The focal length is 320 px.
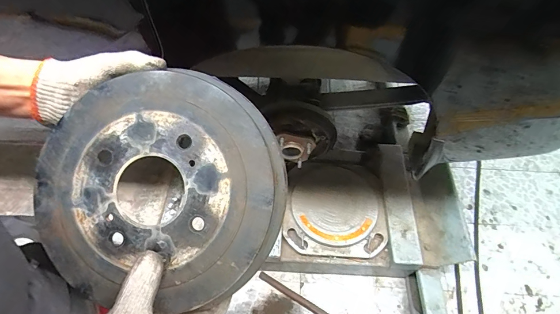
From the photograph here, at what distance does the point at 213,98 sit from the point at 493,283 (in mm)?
1412

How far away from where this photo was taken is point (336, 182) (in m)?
1.36

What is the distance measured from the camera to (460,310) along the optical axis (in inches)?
48.43

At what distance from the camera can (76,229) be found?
1.029 feet

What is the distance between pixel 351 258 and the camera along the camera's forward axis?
117.5cm

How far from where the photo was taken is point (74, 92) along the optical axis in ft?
1.13

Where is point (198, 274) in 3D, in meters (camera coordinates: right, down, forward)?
(-0.078, 0.112, 0.306)

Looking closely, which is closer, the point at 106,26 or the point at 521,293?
the point at 106,26

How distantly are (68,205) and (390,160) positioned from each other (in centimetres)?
127.4

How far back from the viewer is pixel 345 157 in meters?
1.46

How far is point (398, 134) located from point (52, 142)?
4.954ft

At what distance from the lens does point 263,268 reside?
1298 mm

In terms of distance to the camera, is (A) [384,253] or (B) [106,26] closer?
(B) [106,26]

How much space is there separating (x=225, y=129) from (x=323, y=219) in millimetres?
986

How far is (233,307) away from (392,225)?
68.3 centimetres

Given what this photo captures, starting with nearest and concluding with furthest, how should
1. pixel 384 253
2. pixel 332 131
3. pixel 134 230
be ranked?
pixel 134 230, pixel 332 131, pixel 384 253

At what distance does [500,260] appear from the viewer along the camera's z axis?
1.30 meters

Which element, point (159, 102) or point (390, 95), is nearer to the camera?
point (159, 102)

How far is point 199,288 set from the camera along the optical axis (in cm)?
30.6

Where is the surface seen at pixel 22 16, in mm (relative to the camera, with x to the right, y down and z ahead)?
(-744, -407, 928)

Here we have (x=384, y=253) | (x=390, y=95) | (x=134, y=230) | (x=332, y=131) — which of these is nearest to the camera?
(x=134, y=230)

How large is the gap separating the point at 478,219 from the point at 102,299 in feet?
5.02

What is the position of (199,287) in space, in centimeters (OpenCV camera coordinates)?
(-7.7, 12.5, 30.6)
